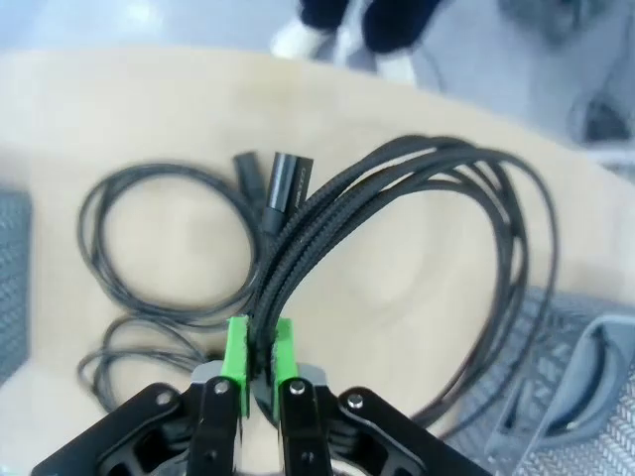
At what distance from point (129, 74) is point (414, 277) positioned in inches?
11.76

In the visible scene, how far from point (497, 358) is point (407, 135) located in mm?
213

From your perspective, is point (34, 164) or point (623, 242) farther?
point (623, 242)

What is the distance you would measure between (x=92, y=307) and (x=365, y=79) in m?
0.31

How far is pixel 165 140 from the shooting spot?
10.45 inches

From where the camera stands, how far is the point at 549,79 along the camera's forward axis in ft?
3.55

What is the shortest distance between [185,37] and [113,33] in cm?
27.0

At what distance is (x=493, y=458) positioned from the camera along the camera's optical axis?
244mm

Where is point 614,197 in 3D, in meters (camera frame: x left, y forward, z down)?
(-0.328, 0.300, -0.055)

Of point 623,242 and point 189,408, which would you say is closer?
point 189,408

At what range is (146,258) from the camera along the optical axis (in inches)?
11.14

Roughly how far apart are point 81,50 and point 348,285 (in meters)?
0.32

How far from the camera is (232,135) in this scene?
269mm

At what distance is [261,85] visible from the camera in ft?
0.86

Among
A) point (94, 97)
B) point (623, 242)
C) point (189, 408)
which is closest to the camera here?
point (189, 408)

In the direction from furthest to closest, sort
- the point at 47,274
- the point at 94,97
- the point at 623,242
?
the point at 623,242
the point at 47,274
the point at 94,97

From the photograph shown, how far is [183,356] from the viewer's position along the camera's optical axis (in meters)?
0.30

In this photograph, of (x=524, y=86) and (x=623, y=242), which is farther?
(x=524, y=86)

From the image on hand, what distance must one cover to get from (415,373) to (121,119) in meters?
0.35

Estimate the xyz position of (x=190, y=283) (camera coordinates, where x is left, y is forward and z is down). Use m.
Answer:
(0.107, 0.289, 0.030)

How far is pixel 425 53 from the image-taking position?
1.04 meters

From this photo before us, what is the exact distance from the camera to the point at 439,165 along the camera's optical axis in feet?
0.40

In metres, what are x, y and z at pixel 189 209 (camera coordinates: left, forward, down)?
(0.103, 0.278, -0.030)
